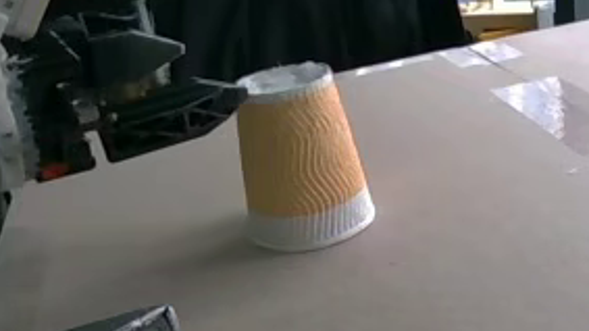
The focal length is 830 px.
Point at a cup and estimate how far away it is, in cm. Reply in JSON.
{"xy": [306, 190], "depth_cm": 43.4}
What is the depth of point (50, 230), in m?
0.527
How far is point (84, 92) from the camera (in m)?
0.380
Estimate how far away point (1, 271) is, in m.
0.478
